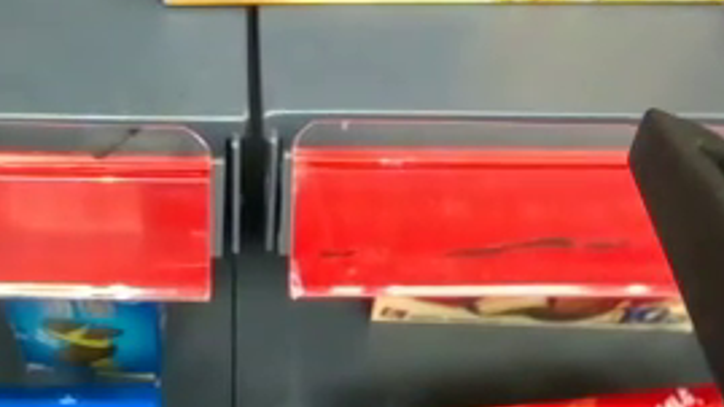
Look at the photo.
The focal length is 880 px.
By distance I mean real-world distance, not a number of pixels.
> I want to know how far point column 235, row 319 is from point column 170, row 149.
43.1 centimeters
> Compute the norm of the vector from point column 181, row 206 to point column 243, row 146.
2.1 centimeters
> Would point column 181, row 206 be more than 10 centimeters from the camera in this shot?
yes
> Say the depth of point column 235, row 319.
62.9 centimeters
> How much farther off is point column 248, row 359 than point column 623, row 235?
38.4 centimeters
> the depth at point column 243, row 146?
21.6 centimeters
